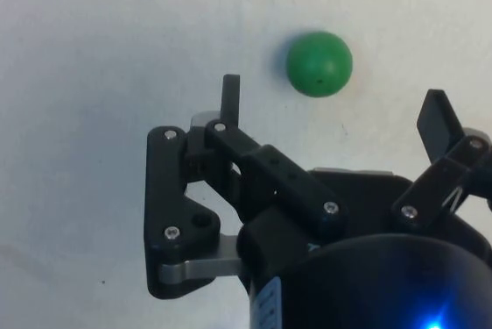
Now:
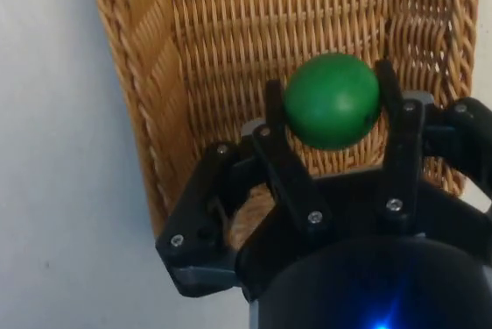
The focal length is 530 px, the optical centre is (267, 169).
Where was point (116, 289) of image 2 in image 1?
out of view
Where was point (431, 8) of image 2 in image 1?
out of view
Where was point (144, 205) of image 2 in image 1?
out of view
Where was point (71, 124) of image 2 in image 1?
out of view
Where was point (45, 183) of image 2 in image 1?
out of view
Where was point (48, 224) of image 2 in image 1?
out of view
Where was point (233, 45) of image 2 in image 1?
out of view
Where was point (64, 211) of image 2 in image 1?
out of view
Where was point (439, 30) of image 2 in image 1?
out of view
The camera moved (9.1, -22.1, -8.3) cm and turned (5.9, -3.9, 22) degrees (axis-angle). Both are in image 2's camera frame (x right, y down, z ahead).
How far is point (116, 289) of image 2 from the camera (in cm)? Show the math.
In image 1: out of view, so can't triangulate
Depth ≈ 41.2 cm
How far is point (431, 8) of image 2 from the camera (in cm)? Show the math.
In image 1: out of view, so can't triangulate
Depth ≈ 29.7 cm
